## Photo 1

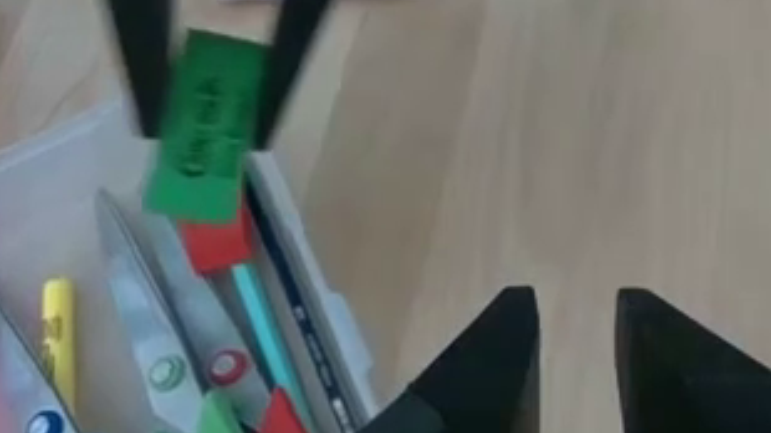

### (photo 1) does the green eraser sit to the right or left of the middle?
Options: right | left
left

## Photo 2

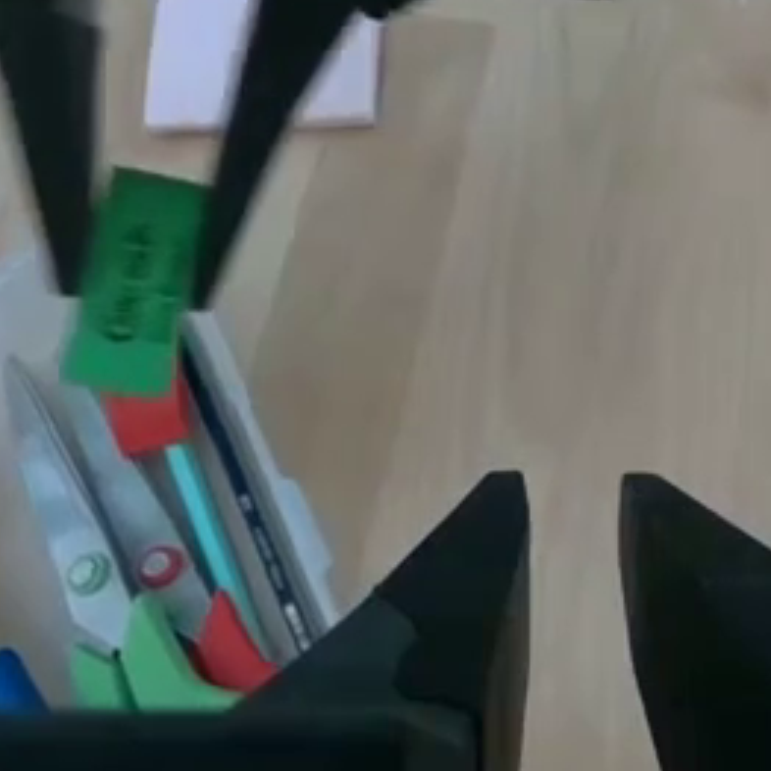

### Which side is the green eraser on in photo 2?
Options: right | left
left

